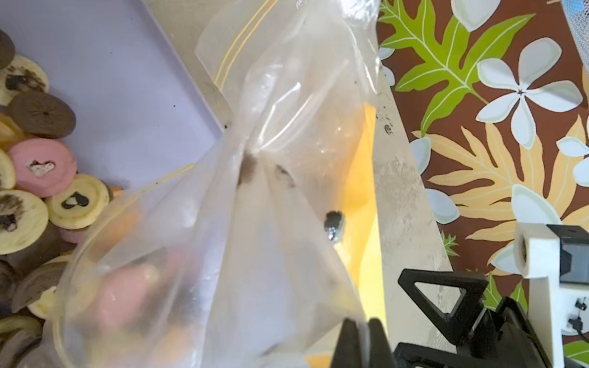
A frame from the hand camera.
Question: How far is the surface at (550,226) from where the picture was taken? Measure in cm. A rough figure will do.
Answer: 22 cm

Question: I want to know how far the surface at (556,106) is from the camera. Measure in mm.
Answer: 408 mm

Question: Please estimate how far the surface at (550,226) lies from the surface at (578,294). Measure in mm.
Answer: 44 mm

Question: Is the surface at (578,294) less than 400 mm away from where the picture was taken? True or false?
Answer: true

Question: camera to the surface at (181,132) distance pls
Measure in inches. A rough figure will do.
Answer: 11 in

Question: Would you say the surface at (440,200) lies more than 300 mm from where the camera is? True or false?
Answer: true

